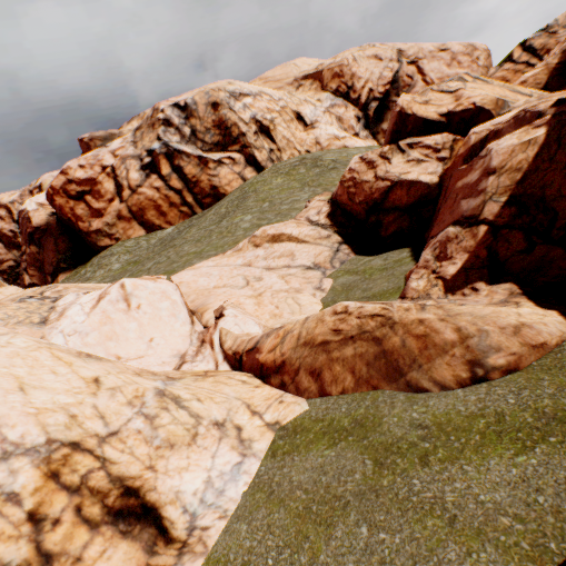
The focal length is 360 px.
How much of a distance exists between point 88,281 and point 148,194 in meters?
12.7

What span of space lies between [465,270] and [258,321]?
20.6 feet

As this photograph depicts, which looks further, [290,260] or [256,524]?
[290,260]

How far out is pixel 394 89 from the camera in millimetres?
58426

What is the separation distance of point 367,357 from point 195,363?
5.42m

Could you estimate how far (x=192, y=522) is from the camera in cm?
604

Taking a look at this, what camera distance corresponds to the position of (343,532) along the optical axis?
478 centimetres

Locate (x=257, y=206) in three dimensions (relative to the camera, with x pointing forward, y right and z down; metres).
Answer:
(30.55, -2.19, -6.48)

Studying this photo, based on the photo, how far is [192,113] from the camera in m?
44.0

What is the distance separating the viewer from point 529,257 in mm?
8418

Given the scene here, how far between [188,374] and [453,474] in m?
6.89

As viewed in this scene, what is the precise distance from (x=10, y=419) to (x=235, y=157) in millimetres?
41277

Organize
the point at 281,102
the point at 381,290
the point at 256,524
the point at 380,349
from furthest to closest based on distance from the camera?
the point at 281,102 → the point at 381,290 → the point at 380,349 → the point at 256,524

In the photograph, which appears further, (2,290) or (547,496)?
(2,290)

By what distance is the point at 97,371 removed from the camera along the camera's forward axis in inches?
282

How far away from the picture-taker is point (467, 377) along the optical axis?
6.16 meters

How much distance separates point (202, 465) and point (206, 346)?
15.8 feet

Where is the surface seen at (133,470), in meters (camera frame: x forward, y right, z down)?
(6.04, -2.59, 3.27)

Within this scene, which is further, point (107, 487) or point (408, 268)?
point (408, 268)

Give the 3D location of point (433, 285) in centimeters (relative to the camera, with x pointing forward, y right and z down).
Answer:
(968, 407, 7)

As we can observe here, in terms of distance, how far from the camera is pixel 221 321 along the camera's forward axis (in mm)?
11446

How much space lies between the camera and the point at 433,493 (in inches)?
183

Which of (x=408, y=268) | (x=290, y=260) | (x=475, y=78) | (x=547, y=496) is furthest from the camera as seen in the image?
(x=475, y=78)
